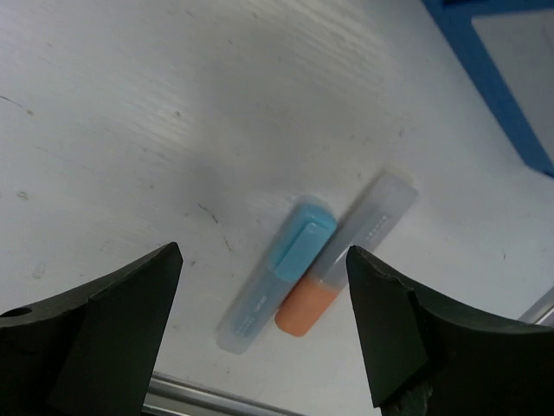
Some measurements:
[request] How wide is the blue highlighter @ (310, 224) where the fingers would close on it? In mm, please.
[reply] 25 mm
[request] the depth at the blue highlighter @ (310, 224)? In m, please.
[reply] 0.19 m
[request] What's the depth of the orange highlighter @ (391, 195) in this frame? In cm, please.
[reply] 19 cm
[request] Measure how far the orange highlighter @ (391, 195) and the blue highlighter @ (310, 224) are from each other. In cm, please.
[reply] 5 cm
